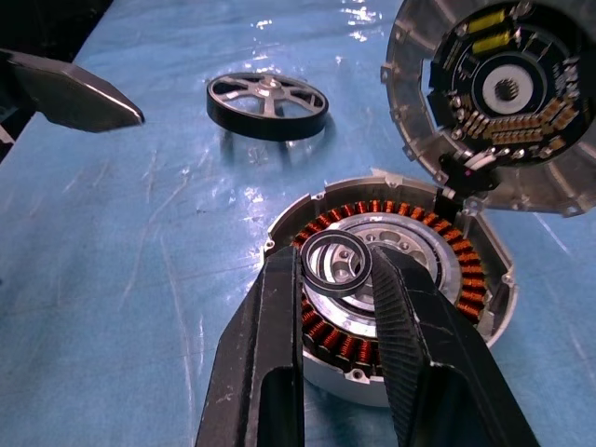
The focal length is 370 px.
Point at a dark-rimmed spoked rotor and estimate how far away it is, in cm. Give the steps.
Position in the image: (264, 106)
Edges: (207, 98), (325, 114)
Size in pixels = √((325 - 207)² + (114 - 98)²) = 119 px
True size ≈ 7.7 cm
Depth = focal length · true size / size in pixels = 370 · 7.7 / 119 = 23.9 cm
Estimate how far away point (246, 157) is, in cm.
24.9
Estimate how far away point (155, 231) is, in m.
0.21
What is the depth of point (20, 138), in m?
0.30
